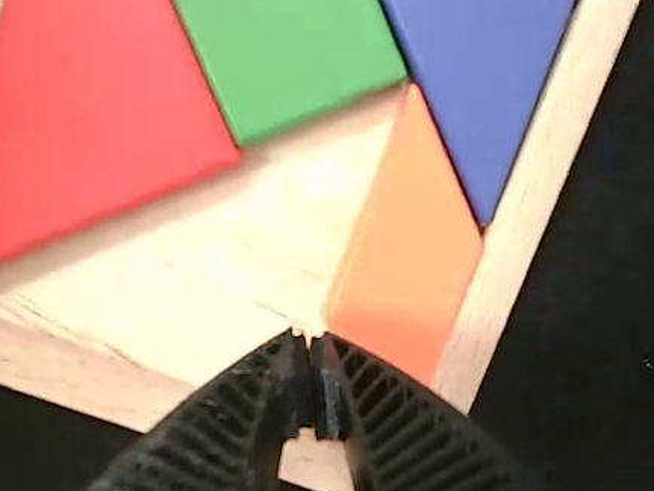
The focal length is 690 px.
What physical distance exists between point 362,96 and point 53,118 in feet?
0.196

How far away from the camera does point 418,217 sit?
13.8 centimetres

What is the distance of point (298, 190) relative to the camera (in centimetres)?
14.4

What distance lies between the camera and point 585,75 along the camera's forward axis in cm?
13.7

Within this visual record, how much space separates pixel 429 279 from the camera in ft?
0.459

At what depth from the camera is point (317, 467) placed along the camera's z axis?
5.78 inches

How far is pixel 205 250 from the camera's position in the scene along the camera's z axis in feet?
0.475

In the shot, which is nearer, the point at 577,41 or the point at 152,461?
the point at 152,461

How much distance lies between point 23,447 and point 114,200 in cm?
5.7

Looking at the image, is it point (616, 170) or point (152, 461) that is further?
point (616, 170)

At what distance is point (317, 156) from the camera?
143 millimetres

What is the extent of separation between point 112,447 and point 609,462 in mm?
108

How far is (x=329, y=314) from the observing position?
142 millimetres

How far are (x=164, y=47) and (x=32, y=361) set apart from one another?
0.225 ft

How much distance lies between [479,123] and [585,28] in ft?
0.093

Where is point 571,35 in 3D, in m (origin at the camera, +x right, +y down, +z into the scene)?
(0.049, -0.042, 0.137)

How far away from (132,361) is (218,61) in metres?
0.064

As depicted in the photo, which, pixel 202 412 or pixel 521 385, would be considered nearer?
pixel 202 412

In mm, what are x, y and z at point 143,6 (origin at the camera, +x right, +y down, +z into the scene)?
(-35, -45, 135)

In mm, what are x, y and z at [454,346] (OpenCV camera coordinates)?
(27, 21, 142)

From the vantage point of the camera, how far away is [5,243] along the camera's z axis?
5.49 inches
